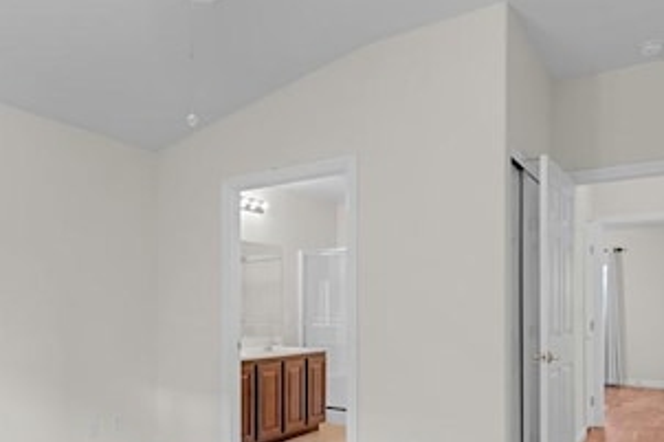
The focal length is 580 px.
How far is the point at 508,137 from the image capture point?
131 inches

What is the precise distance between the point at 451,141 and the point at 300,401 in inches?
115

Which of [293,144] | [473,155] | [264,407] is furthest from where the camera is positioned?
[264,407]

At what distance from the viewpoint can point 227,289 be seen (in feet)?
13.7

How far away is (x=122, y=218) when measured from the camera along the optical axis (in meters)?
4.30

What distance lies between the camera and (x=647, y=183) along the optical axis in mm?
6629

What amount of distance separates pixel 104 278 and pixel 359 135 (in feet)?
6.78

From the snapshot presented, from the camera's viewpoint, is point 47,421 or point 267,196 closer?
point 47,421

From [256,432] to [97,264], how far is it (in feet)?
6.18

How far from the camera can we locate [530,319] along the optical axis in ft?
12.2

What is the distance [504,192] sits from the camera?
10.7ft

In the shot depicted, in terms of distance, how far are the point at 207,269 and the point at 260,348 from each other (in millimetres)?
1580

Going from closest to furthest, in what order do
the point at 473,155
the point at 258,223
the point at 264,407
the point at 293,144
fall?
the point at 473,155
the point at 293,144
the point at 264,407
the point at 258,223

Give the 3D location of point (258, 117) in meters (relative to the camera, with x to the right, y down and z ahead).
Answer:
(-0.54, -0.70, 4.18)

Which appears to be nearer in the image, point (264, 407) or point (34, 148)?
point (34, 148)

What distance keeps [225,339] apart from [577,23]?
2.87 meters

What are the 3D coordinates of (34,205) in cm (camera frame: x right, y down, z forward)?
(-197, -10, 366)

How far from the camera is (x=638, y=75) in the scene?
4178 millimetres

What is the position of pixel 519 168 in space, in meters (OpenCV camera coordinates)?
(1.04, -0.27, 3.63)

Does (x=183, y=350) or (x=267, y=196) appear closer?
(x=183, y=350)

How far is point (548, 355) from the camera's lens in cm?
340

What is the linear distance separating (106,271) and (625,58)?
3661 millimetres

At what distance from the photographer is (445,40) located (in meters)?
3.49
